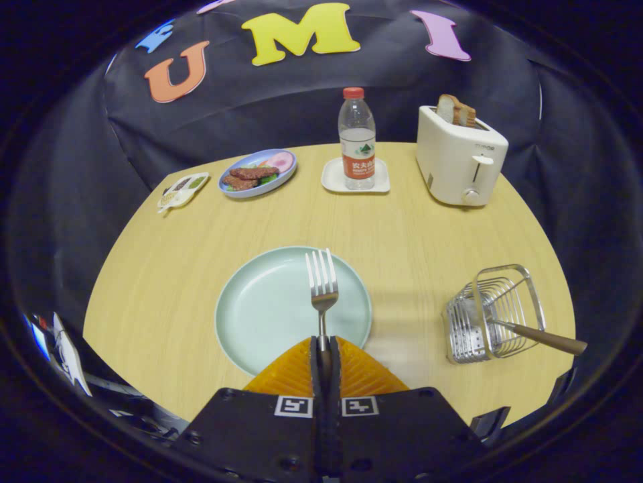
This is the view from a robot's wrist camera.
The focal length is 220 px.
farther from camera (point (x=355, y=180) vs point (x=449, y=257)) ... point (x=355, y=180)
the pale green plate at (x=268, y=314) distance from viewpoint ... 264 mm
direct distance the pale green plate at (x=268, y=314)–the toaster at (x=457, y=157) ... 377 mm
point (x=449, y=257) / point (x=175, y=208) distance ... 663 mm
Euclidean point (x=355, y=180)–point (x=429, y=116) ... 209 mm
